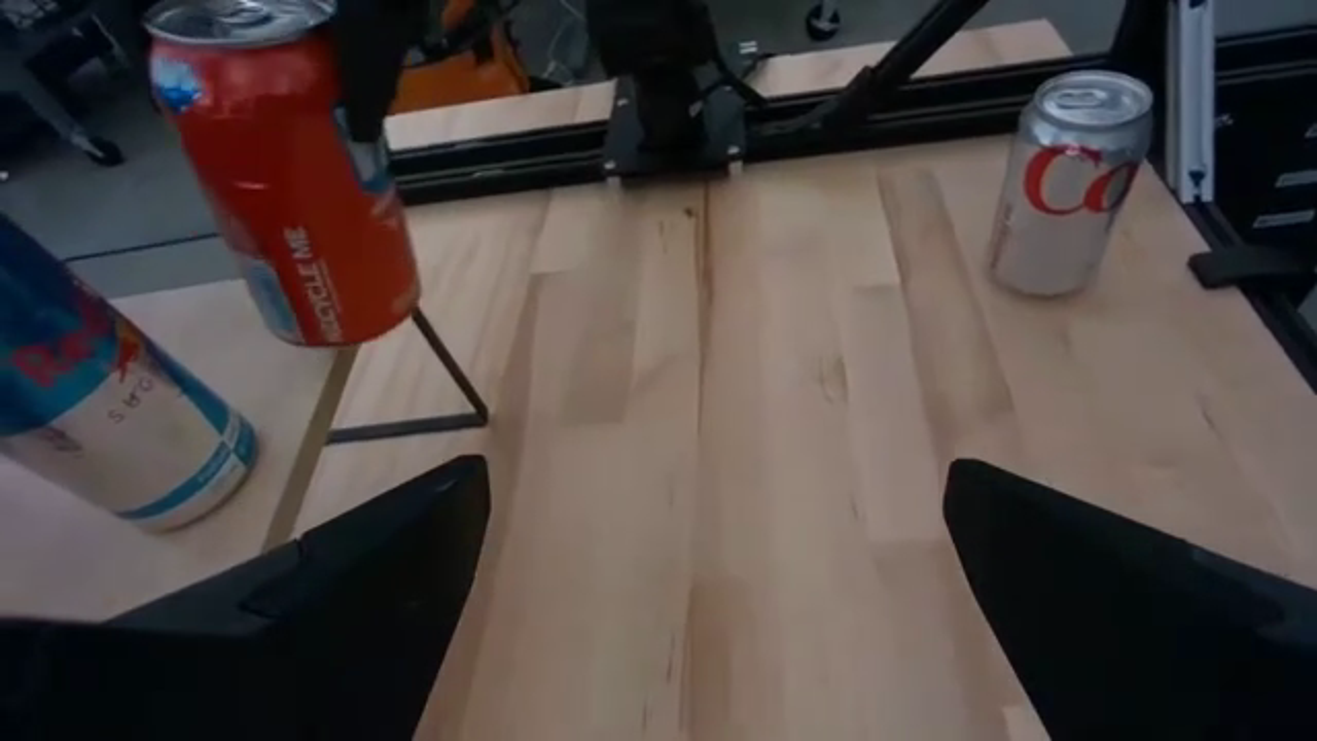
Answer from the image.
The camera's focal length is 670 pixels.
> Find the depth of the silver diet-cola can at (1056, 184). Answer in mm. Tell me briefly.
362 mm.
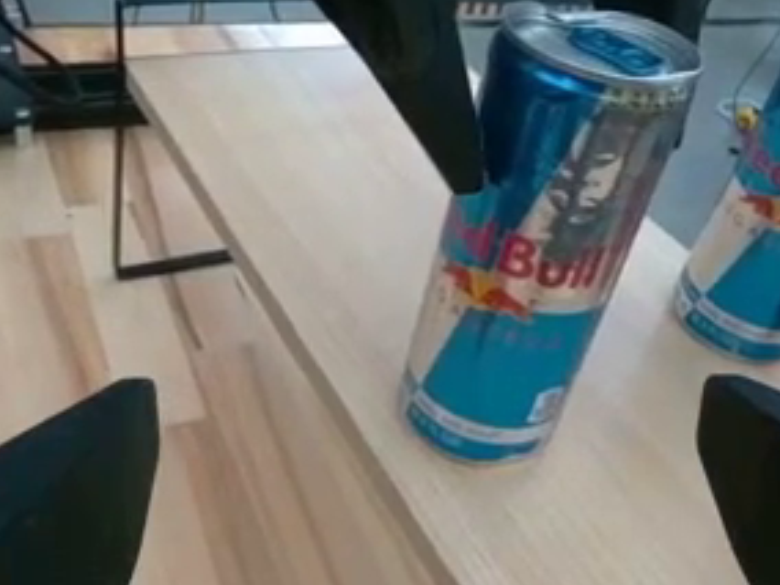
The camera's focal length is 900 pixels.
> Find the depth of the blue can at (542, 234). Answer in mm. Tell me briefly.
231 mm.
